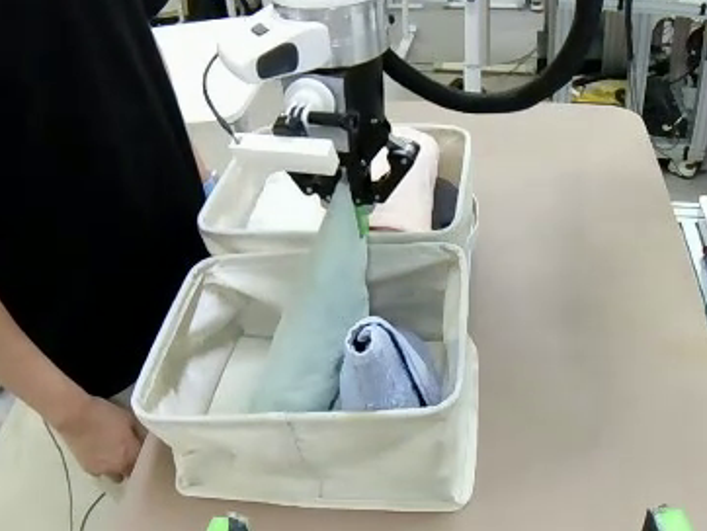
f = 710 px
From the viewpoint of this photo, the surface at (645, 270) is 81 centimetres away.
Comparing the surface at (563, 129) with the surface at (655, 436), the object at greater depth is the surface at (563, 129).
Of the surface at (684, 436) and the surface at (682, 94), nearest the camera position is the surface at (684, 436).
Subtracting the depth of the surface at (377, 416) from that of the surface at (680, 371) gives 17 centimetres.
